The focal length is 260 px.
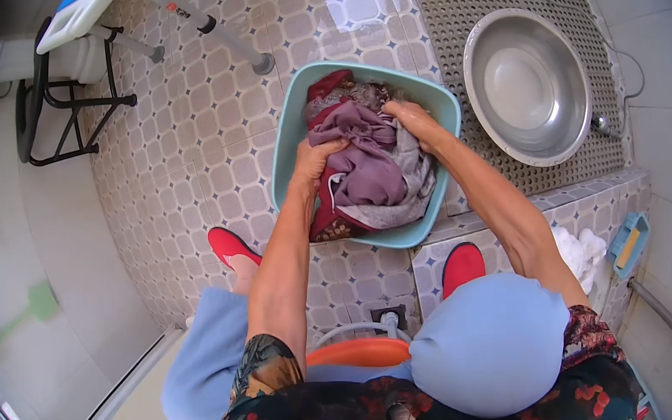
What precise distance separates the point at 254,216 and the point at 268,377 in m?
0.480

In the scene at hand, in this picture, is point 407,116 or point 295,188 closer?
point 407,116

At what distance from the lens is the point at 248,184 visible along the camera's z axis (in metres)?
0.628

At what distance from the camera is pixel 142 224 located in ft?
2.384

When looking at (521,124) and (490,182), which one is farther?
(521,124)

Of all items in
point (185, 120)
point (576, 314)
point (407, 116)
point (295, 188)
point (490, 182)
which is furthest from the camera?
point (185, 120)

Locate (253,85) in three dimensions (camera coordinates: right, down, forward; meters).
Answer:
(-0.197, -0.296, 0.552)

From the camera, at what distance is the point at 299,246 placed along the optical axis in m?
0.391

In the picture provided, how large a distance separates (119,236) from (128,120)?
46.5cm

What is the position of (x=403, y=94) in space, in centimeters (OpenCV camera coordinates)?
(12.4, -21.6, 44.6)

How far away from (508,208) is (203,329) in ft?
1.684

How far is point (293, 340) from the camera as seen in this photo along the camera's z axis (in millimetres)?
289

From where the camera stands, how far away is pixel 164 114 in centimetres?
60.2

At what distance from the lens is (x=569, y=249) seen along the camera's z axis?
1.220ft

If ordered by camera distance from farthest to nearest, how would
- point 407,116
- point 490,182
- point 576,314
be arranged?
point 407,116
point 490,182
point 576,314

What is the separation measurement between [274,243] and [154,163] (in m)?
0.571

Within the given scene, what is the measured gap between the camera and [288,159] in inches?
19.39

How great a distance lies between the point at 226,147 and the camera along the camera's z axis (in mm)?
605

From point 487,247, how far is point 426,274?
0.140 metres

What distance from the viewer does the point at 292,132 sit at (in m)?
0.482

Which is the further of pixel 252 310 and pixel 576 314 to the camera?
pixel 252 310

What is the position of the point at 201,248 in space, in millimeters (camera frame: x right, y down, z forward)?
(-403, 112, 705)

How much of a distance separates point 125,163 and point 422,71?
94.0 cm
